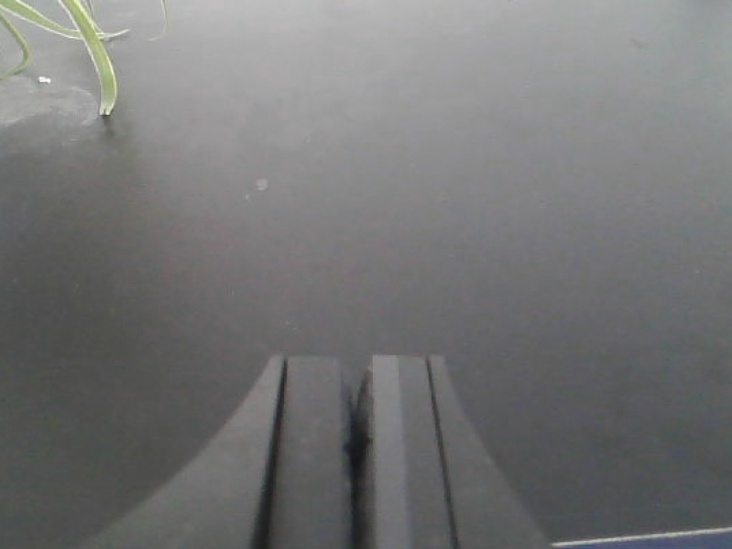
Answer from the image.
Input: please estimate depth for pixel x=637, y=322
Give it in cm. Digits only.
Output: 31.9
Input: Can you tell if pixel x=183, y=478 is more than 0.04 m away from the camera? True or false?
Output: true
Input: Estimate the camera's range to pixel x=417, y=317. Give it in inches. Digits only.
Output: 13.0
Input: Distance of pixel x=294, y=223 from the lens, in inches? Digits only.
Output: 15.8
